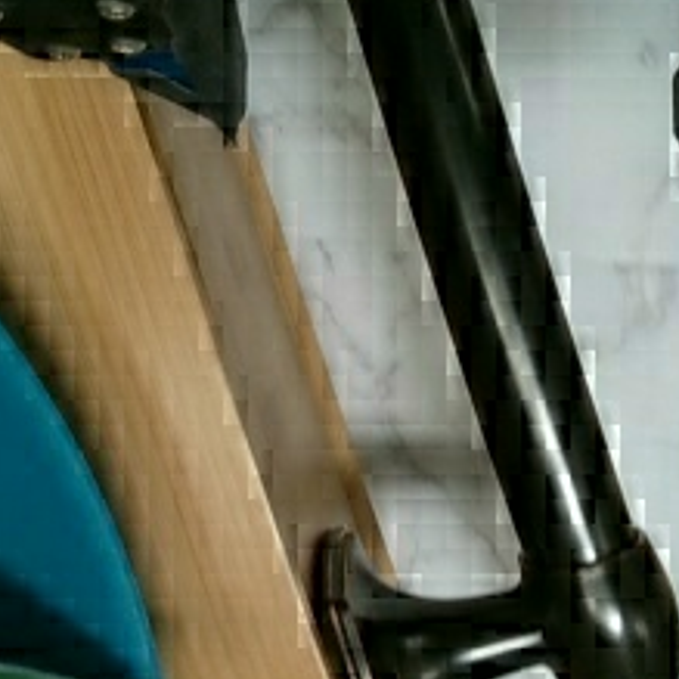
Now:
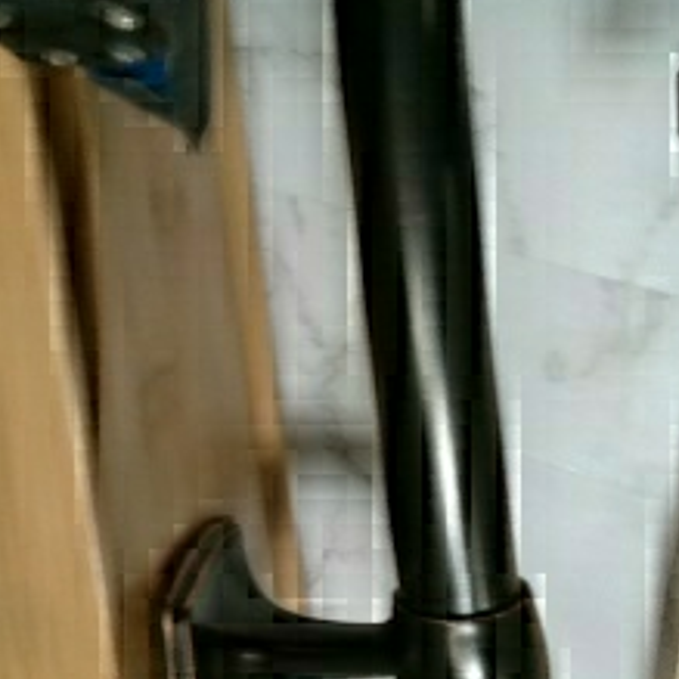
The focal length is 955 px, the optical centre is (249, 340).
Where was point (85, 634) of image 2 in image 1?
[286, 626]
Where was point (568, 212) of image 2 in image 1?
[575, 207]
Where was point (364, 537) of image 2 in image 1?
[441, 537]
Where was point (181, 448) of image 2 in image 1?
[301, 466]
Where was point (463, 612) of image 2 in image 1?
[590, 560]
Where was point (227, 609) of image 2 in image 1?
[371, 604]
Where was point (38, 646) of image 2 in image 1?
[245, 646]
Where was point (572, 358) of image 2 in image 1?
[604, 336]
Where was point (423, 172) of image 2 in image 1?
[482, 178]
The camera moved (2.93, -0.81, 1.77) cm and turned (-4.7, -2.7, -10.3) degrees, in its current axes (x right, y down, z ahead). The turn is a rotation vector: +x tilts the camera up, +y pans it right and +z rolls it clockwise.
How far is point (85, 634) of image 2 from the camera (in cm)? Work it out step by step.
Match in image 1: (286, 626)
Lens distortion: small
With the camera's turn undone = (286, 626) rotated by (4.7, 2.7, 10.3) degrees = (286, 549)
Shift in x = 286 - 85 = 201 px
Pixels from centre = 286 - 249 = 37 px
Depth = (focal length * move right - pixels from centre * move ahead) / shift = (955 * 2.93 - 37 * 1.77) / 201 = (2798.15 - 65.49) / 201 = 2732.66 / 201 = 13.6 cm
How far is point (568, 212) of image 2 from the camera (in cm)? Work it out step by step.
Match in image 1: (575, 207)
Lens distortion: small
With the camera's turn undone = (575, 207) rotated by (4.7, 2.7, 10.3) degrees = (657, 190)
Shift in x = 657 - 568 = 89 px
Pixels from centre = 657 - 249 = 408 px
Depth = (focal length * move right - pixels from centre * move ahead) / shift = (955 * 2.93 - 408 * 1.77) / 89 = (2798.15 - 722.16) / 89 = 2075.99 / 89 = 23.3 cm
